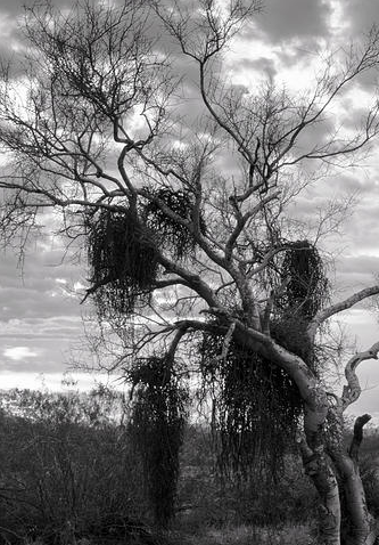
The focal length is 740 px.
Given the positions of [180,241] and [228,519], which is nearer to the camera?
[180,241]

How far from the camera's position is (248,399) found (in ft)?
38.7

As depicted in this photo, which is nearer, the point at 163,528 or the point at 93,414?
the point at 163,528

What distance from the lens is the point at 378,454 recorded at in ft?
118

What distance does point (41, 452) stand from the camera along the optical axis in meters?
17.7

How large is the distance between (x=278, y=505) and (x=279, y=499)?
0.57 ft

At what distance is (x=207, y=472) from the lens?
2288cm

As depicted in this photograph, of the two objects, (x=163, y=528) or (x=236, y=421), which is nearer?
(x=236, y=421)

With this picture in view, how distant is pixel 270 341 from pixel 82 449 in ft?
27.0

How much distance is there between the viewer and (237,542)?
15.7 meters

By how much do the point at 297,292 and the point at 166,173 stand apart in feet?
11.2

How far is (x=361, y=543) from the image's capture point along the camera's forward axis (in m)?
12.0

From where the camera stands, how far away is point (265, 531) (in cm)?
1697

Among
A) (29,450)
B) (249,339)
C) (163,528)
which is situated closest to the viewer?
(249,339)

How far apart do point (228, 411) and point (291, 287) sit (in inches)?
123

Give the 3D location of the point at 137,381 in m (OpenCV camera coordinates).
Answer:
(-0.87, 1.84, 12.72)

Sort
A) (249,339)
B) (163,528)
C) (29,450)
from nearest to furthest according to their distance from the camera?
(249,339) → (163,528) → (29,450)

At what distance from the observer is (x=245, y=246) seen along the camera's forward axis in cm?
1408

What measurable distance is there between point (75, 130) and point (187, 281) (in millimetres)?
3112

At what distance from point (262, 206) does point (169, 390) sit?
372 centimetres

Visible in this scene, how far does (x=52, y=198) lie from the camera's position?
1251 centimetres

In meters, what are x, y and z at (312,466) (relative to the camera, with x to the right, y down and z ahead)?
(1.92, 3.02, 11.51)

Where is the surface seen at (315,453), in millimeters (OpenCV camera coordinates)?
(1977, 2818, 11550)
